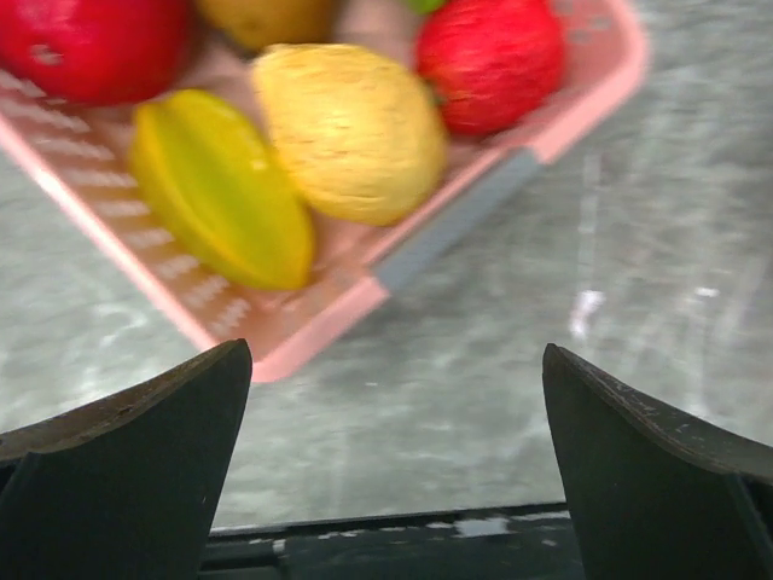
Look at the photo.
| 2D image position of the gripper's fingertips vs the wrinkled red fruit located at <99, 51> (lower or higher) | lower |
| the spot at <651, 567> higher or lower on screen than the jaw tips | lower |
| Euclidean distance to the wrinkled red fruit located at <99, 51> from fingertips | 15.4 cm |
